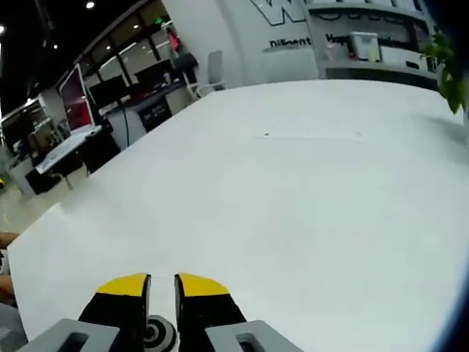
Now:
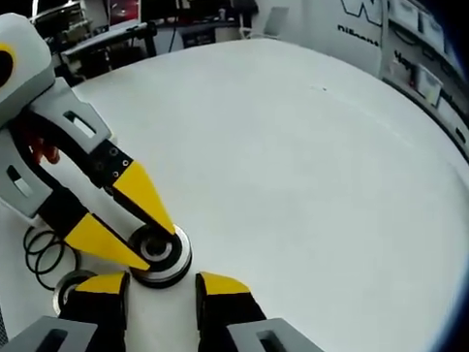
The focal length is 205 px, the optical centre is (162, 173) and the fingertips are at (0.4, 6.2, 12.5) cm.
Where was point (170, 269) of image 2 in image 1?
[160, 345]
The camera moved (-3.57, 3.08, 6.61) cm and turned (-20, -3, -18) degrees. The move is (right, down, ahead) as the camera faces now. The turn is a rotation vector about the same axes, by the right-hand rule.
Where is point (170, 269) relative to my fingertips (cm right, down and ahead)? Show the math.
Match in image 1: (160, 345)
Lens distortion: too large to triangulate
Estimated depth ≈ 11.3 cm
Right of the camera ≈ 0.5 cm
Down from the camera ≈ 5.7 cm
Offset = (right, down, depth) - fingertips = (0.5, 5.7, 11.3) - (0.4, 6.2, 12.5) = (0.1, -0.5, -1.2) cm
Would the fingertips close on that exact spot? yes
